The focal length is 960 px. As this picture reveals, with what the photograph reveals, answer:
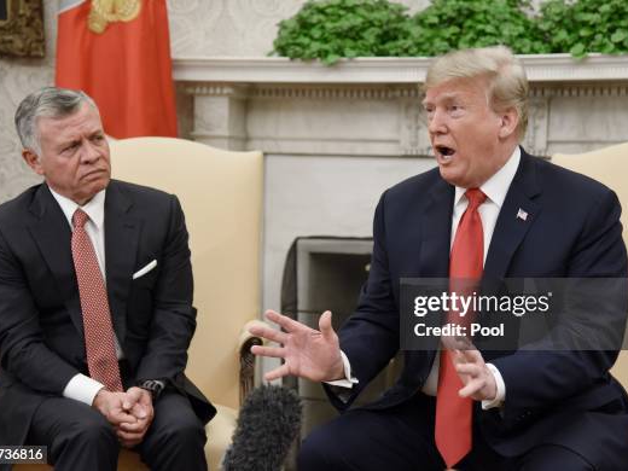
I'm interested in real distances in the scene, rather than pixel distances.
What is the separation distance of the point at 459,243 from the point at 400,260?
0.55 feet

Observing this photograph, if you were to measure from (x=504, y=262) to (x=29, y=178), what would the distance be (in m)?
2.95

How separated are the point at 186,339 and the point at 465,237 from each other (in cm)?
84

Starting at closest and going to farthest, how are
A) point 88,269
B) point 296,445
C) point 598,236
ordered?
point 598,236
point 88,269
point 296,445

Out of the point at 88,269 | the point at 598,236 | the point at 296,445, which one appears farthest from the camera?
the point at 296,445

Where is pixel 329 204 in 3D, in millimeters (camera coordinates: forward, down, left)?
(4191, -135, -66)

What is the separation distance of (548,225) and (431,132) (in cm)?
34

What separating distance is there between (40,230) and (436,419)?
44.9 inches

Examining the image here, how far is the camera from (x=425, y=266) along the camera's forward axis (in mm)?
2189

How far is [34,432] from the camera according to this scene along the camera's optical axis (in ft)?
7.67

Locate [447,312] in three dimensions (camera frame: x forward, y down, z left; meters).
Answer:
(2.15, 0.17, -0.30)

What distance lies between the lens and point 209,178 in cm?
304

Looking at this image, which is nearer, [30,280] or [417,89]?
[30,280]

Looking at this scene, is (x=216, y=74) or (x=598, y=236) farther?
(x=216, y=74)

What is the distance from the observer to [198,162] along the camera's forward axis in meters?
3.06

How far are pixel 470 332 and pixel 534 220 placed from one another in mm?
289

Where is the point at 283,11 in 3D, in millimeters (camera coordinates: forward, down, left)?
(4230, -987, 136)

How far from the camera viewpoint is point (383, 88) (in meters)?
4.02

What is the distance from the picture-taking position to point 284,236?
4.28 meters

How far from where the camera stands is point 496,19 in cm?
364

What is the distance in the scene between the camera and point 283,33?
3943 millimetres

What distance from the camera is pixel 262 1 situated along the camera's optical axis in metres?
4.25
